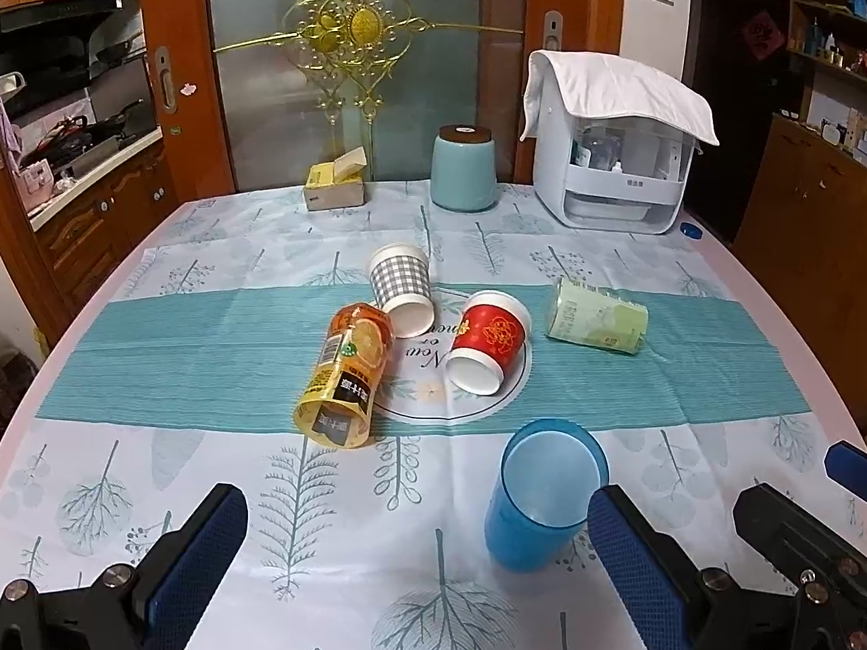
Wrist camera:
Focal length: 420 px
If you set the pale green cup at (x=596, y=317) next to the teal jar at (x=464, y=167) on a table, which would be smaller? the pale green cup
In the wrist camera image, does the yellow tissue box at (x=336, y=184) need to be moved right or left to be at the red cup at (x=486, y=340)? right
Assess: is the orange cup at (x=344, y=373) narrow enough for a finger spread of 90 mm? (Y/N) Y
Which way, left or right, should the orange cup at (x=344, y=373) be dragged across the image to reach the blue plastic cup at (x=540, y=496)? right
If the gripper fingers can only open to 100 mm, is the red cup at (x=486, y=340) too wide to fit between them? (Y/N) N
